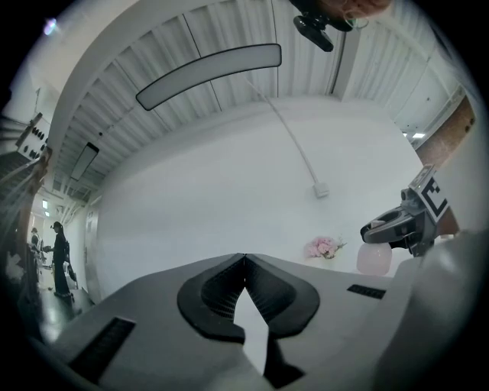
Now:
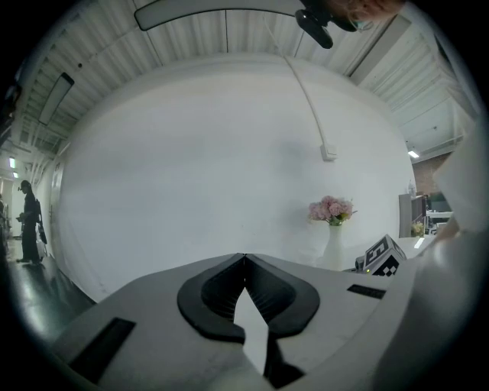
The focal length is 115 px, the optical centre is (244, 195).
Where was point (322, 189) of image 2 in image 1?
[319, 225]
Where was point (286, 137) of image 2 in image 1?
[281, 187]
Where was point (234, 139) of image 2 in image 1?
[241, 199]
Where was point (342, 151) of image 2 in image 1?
[335, 182]
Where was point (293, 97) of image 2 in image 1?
[281, 146]
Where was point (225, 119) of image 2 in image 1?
[231, 183]
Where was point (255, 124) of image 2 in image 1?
[254, 183]
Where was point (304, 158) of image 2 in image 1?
[299, 202]
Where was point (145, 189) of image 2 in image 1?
[180, 243]
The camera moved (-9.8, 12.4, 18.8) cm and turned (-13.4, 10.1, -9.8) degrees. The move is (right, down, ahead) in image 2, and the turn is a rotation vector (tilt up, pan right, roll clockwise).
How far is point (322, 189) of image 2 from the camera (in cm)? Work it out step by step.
In image 1: (319, 225)
Lens distortion: too large to triangulate
Depth: about 56.1 cm
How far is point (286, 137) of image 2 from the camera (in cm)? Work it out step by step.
In image 1: (281, 187)
Lens distortion: too large to triangulate
Depth: about 58.4 cm
